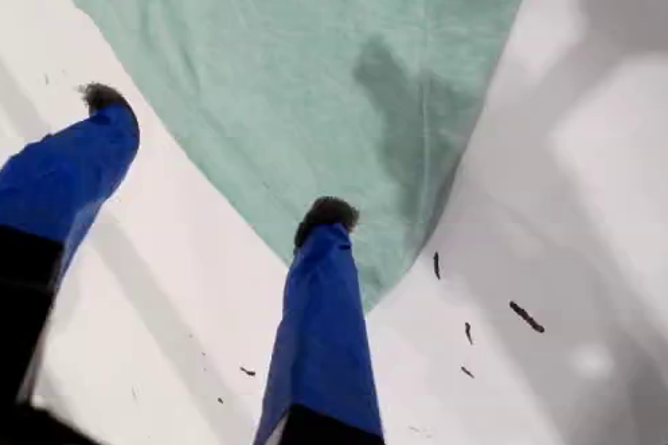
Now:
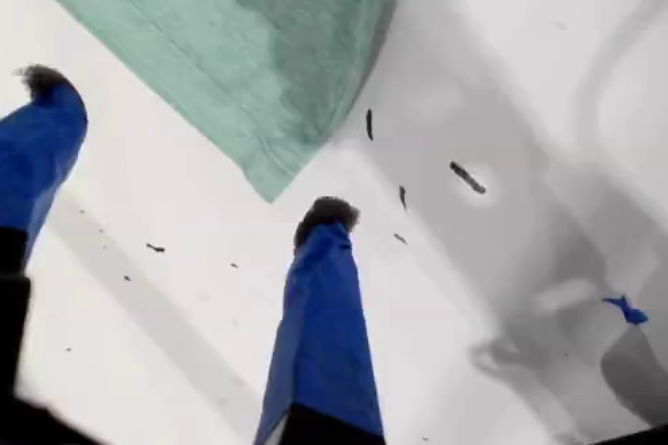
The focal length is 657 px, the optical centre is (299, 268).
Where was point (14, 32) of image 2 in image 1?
[159, 185]
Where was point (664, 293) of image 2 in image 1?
out of view
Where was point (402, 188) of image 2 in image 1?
[467, 324]
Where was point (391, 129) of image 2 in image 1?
[458, 272]
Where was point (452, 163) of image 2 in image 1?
[511, 303]
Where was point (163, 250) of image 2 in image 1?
[254, 374]
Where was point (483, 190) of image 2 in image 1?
[542, 329]
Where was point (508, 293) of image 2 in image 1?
[573, 433]
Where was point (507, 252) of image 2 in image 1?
[570, 389]
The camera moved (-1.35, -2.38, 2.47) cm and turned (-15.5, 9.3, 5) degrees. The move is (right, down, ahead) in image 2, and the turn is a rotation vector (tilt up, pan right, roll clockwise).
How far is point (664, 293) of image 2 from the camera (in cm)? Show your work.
Match in image 1: out of view, so can't triangulate
Depth by eye ≈ 20.1 cm
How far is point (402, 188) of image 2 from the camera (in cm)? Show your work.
Match in image 1: (467, 324)
Lens distortion: small
With the camera's turn undone = (467, 324) rotated by (15.5, -9.3, -5) degrees = (355, 135)
Disparity in y = 135 - 188 = -53 px
Pixels from centre = 135 - 268 = -133 px
Depth = (focal length · move down - pixels from centre · move ahead) / disparity = (657 · (-2.38) - (-133) · 2.47) / (-53) = (-1563.66 - (-328.51)) / (-53) = -1235.15 / (-53) = 23.3 cm
